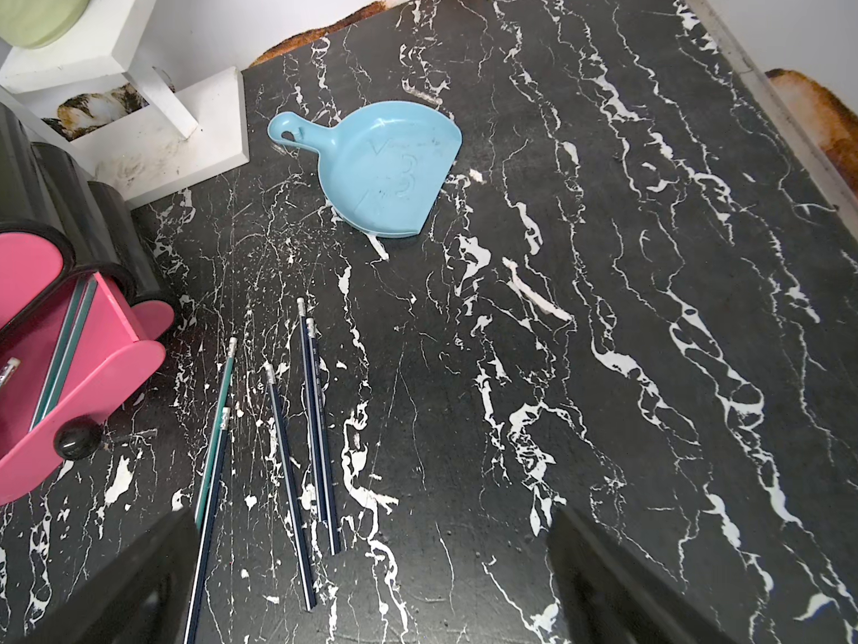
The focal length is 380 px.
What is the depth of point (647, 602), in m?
0.068
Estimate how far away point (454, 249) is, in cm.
35.1
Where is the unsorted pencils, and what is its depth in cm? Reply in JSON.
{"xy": [312, 428], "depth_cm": 32.6}
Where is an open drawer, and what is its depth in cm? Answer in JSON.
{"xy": [108, 334], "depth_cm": 32.3}
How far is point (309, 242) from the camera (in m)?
0.398
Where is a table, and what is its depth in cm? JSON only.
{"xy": [608, 323], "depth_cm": 29.6}
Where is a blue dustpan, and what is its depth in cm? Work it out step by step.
Pixel: (376, 165)
Edges: (331, 205), (381, 101)
Size in pixels = √((381 − 331)² + (205 − 101)²) = 115 px
Real size ≈ 12.3 cm
Distance = focal length × real size / size in pixels = 380 × 12.3 / 115 = 40.6 cm
